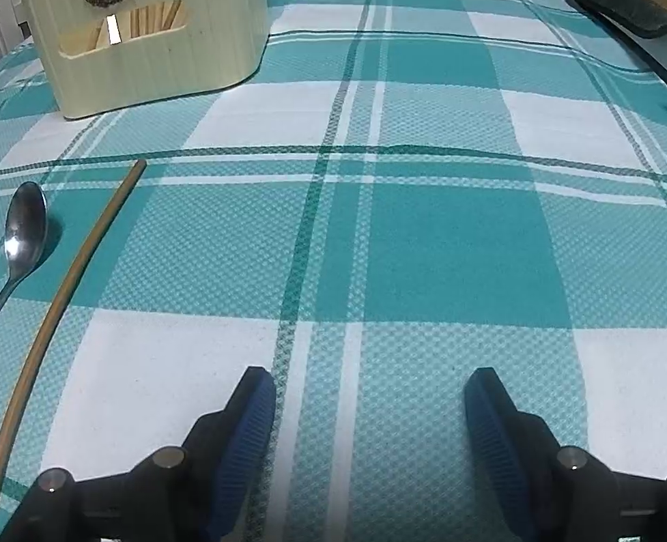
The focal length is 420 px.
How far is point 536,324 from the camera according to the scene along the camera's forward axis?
0.132 meters

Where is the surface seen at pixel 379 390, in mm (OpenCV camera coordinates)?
(14, 36, 124)

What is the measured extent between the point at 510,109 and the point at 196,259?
0.629 feet

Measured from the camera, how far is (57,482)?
0.065m

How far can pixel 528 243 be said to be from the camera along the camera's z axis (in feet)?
0.507

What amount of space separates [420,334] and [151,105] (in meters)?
0.233

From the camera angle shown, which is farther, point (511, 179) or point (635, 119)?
point (635, 119)

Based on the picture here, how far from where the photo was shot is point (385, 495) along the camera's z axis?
104mm

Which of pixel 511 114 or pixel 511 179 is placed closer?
pixel 511 179

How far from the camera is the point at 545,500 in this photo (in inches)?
2.52

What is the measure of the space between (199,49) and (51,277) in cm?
16.1

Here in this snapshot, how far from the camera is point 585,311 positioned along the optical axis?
133 millimetres

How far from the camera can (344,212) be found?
0.563ft

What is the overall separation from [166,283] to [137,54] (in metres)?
0.170

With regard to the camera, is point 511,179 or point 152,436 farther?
point 511,179

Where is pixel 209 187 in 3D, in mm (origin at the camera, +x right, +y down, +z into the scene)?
(-59, -39, 189)

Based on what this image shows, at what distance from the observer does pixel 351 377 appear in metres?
0.127

